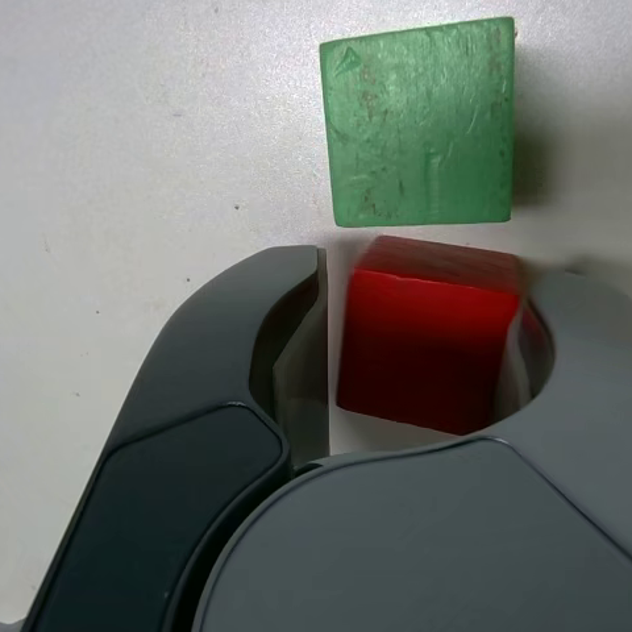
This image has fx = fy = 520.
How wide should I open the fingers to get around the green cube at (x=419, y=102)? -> 3.8 centimeters
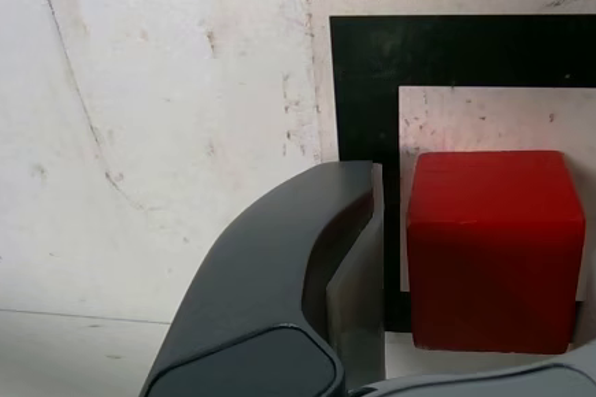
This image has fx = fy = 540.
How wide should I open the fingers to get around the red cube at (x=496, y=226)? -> 3.8 centimeters
